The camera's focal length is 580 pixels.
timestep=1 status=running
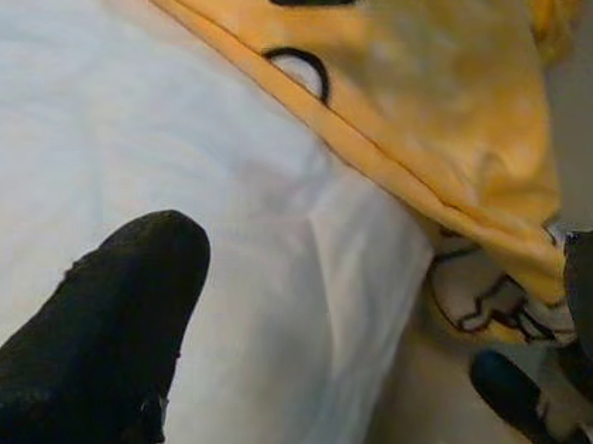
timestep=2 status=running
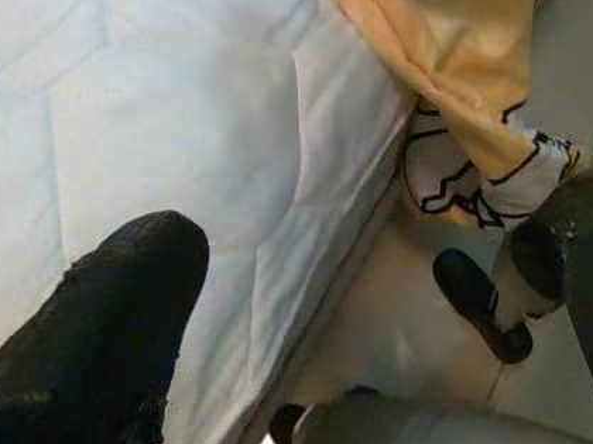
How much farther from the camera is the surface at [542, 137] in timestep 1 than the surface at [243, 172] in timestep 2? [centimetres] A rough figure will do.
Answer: 6
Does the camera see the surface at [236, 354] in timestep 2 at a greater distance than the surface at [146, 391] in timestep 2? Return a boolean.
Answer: true
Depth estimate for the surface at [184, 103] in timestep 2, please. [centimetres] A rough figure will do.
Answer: 29
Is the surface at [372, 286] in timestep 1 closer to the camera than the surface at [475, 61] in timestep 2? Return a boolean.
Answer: true
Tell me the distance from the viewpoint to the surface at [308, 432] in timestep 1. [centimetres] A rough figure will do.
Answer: 28
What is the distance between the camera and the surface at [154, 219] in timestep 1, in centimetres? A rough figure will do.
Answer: 10
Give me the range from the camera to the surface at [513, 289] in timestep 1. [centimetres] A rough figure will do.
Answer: 45
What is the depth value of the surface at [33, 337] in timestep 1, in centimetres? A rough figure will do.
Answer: 7
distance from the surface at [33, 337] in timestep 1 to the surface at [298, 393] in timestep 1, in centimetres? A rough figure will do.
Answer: 23
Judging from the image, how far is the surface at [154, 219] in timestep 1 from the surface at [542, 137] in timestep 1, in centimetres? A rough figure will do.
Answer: 33
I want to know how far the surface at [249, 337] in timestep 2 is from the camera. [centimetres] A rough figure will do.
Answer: 31
